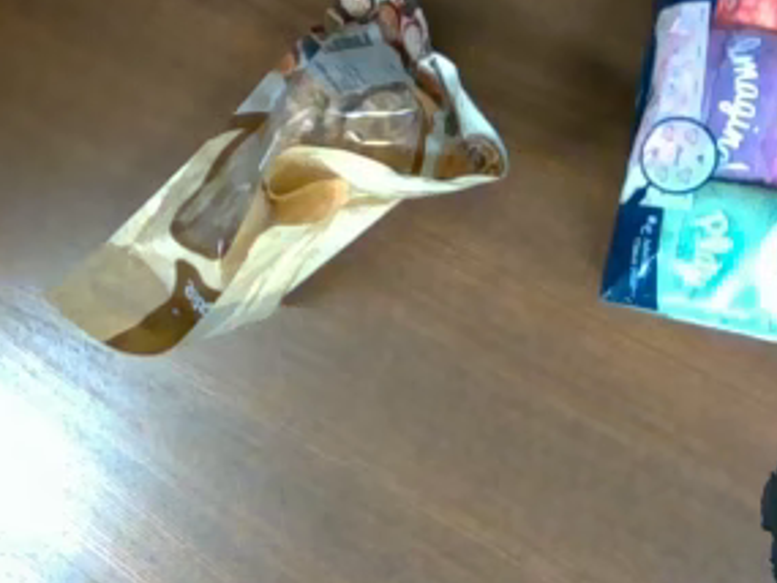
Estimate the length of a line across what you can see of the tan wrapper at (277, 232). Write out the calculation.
Real span ≈ 16.8 cm
Opposite edges: (168, 351), (439, 56)
Span in pixels = sqrt((439 - 168)^2 + (351 - 56)^2) = 401 px
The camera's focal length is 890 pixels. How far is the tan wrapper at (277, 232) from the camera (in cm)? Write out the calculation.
Depth = focal length * real span / span in pixels = 890 * 16.8 / 401 = 37.3 cm
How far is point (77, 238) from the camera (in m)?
0.466
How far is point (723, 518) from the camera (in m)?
0.356
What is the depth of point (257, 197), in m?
0.384
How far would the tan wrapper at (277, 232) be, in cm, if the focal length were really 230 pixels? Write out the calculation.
Depth = focal length * real span / span in pixels = 230 * 16.8 / 401 = 9.6 cm
